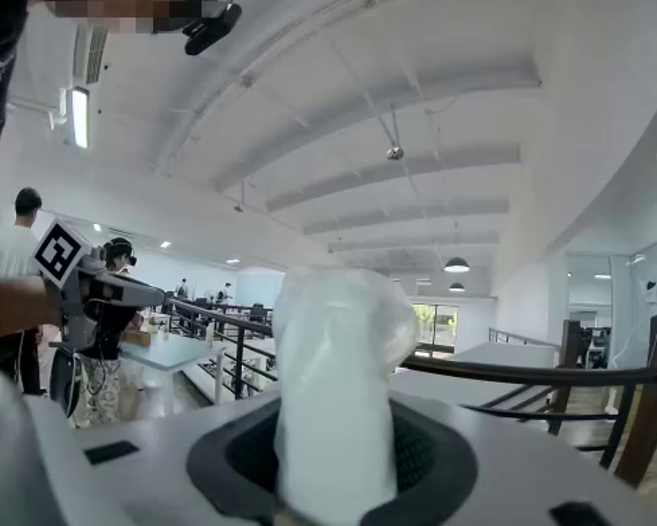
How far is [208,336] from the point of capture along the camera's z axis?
159.2cm

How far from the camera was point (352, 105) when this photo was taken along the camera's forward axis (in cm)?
222.2

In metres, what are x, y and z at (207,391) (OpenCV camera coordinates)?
(-1.392, 1.426, 1.870)

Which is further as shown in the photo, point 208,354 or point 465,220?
point 465,220

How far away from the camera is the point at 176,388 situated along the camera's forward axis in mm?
1907

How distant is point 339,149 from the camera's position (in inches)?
122.42

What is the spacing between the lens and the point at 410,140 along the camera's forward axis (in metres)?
2.70

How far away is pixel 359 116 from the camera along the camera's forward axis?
2245mm

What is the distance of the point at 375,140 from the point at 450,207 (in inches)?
97.02

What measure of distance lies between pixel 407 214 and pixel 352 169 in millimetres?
1900

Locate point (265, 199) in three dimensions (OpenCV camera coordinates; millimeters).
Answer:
(-1610, -1633, 5003)

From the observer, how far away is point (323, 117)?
2.46 metres

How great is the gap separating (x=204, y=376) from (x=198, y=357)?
1311 millimetres

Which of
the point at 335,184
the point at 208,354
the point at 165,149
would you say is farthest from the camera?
the point at 335,184

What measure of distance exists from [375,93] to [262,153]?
6.736 feet

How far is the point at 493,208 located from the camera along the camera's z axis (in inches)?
140.96

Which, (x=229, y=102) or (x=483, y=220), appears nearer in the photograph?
(x=229, y=102)

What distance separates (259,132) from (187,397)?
3646mm

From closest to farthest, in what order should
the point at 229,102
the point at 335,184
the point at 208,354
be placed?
the point at 208,354, the point at 229,102, the point at 335,184

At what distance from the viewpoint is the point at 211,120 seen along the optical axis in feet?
7.84

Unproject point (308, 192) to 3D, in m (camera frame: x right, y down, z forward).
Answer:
(-0.452, -1.566, 4.402)

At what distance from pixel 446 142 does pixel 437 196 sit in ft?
4.99
